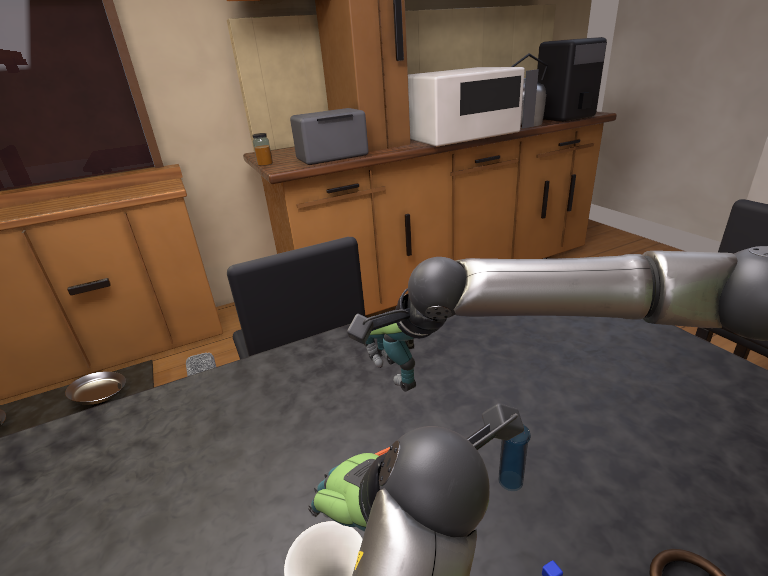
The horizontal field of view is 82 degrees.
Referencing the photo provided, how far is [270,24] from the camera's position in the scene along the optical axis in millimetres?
2330

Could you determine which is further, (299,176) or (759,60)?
(759,60)

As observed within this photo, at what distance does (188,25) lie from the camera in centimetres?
230.4

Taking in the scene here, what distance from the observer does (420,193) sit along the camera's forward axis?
2.54 m

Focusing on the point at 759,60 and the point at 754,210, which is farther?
the point at 759,60

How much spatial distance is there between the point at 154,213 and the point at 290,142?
87.0 cm

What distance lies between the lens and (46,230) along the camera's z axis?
6.780 feet

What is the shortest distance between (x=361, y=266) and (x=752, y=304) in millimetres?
2192

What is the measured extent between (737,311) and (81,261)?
2.55m

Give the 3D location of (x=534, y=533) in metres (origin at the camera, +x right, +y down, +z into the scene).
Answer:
(0.247, 0.403, 0.722)

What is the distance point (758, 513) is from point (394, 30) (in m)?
2.24

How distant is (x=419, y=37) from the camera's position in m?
2.71

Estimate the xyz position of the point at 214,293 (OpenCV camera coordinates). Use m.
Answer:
(-1.137, 0.037, 2.946)

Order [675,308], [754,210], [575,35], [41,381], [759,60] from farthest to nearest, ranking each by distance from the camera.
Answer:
[575,35] > [759,60] > [41,381] > [754,210] > [675,308]

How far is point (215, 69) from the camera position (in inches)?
95.94

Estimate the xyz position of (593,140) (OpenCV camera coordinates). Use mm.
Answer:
(1424, -1003, 2984)

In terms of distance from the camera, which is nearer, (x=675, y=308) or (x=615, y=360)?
(x=675, y=308)

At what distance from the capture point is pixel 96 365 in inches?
95.15

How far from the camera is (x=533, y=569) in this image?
0.67m

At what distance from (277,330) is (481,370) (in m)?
0.67

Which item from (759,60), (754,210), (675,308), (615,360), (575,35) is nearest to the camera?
(675,308)

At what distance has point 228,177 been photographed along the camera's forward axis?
8.835ft

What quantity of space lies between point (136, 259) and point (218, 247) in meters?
0.60
